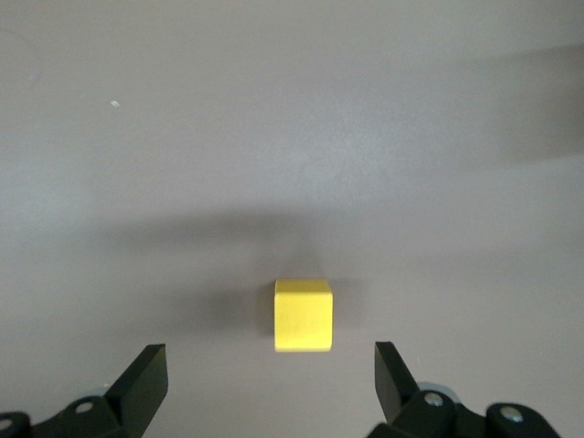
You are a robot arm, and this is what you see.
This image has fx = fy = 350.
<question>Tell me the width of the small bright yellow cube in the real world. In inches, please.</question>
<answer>1.9 inches</answer>
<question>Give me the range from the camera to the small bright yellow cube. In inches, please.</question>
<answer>11.7 inches</answer>
